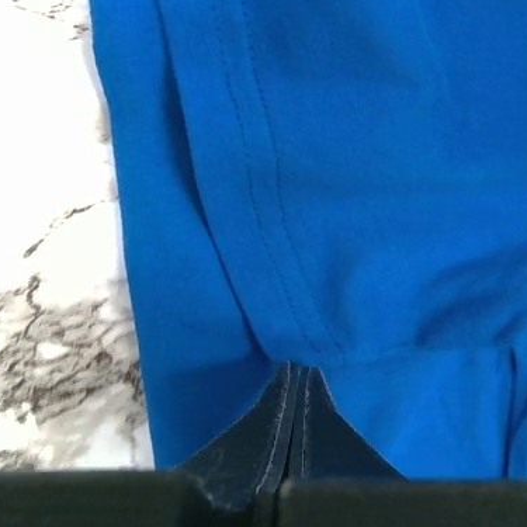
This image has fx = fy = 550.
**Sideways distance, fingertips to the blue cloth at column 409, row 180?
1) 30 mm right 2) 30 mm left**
1

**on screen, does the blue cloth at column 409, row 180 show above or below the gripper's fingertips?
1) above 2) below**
1

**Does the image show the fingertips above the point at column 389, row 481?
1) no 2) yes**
2

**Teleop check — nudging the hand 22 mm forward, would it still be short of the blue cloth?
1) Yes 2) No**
1

